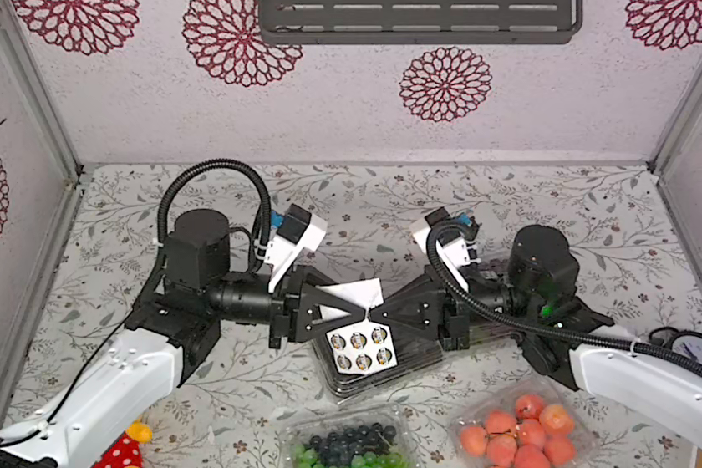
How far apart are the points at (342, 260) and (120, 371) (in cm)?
59.1
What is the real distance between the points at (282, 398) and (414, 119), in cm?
59.3
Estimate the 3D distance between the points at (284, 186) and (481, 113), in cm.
40.7
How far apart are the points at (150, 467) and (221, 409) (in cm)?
12.4
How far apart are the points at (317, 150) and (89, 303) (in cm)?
51.7
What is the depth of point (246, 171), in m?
0.612
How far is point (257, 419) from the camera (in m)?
0.913
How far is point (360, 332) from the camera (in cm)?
71.0
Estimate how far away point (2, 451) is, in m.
0.447
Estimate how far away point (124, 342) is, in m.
0.584
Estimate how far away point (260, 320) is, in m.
0.682
